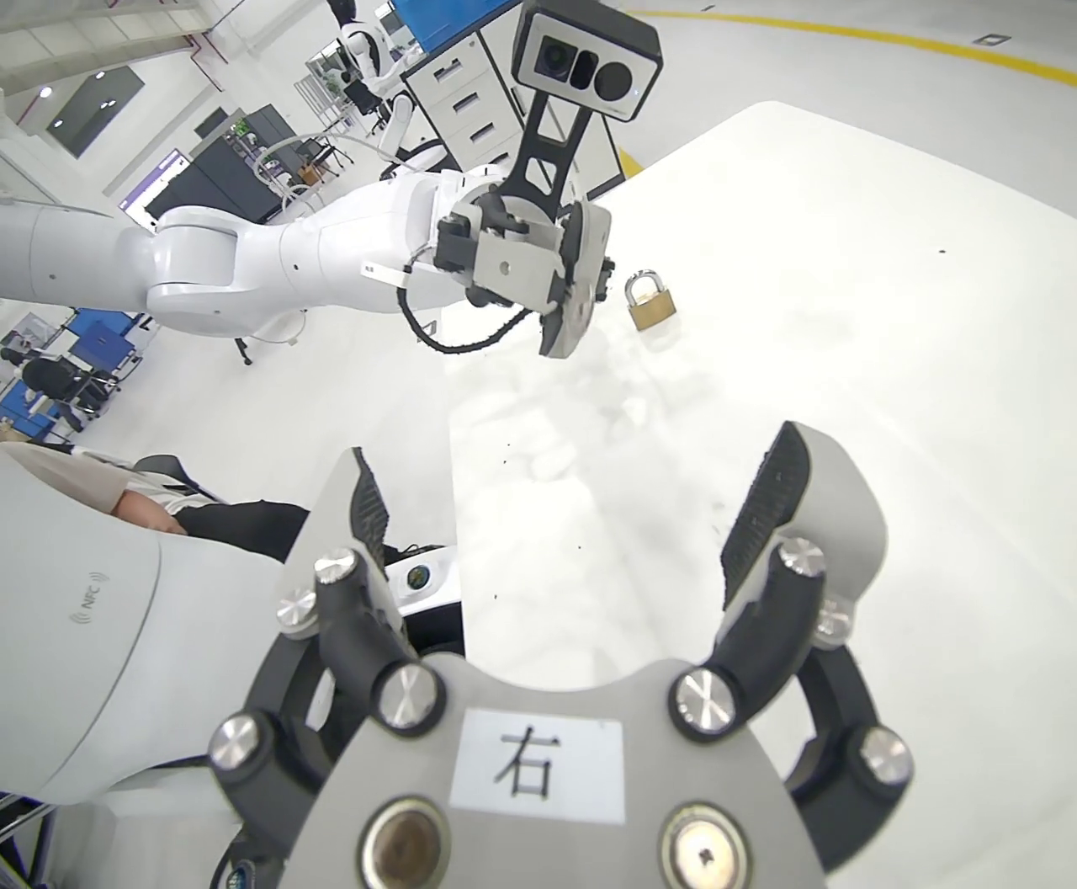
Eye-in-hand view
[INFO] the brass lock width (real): 4.1 centimeters
